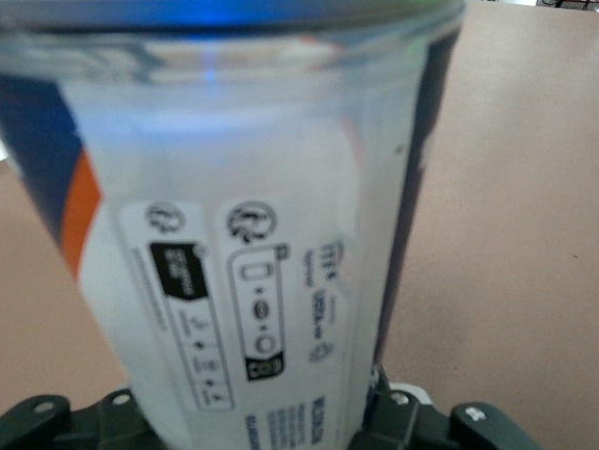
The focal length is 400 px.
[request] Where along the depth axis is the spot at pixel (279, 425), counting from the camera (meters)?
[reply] 0.083 meters
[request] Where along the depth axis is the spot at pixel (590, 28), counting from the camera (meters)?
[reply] 0.804 meters
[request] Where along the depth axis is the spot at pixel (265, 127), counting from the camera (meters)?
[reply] 0.049 meters
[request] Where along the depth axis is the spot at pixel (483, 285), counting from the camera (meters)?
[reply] 0.295 meters
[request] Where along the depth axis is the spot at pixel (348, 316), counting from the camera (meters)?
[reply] 0.072 meters
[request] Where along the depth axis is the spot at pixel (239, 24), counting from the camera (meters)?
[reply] 0.045 meters
